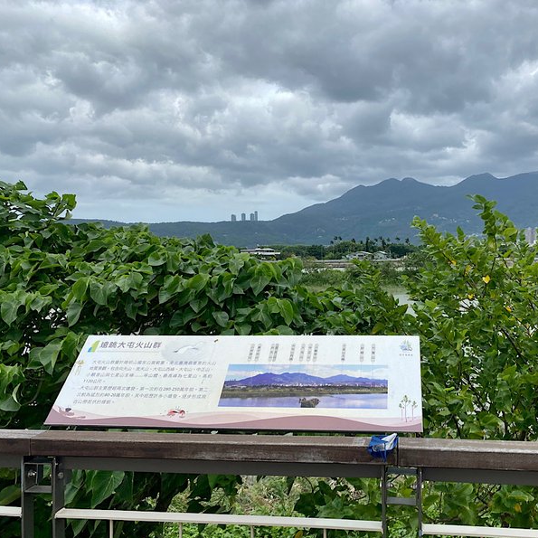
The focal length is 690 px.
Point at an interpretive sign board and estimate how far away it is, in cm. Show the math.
Pixel: (246, 382)
Edges: (64, 384), (420, 382)
Apparent size = sqrt((420 - 64)^2 + (384 - 382)^2) = 356 px
True size ≈ 109.5 cm
Depth = focal length * true size / apparent size = 690 * 109.5 / 356 = 212.2 cm
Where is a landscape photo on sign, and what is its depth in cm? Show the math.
Pixel: (305, 385)
Edges: (223, 385), (386, 385)
Apparent size = 386 - 223 = 163 px
True size ≈ 49.5 cm
Depth = focal length * true size / apparent size = 690 * 49.5 / 163 = 209.5 cm
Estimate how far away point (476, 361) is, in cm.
288.1
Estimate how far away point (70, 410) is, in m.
2.123
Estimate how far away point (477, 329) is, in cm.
288.9
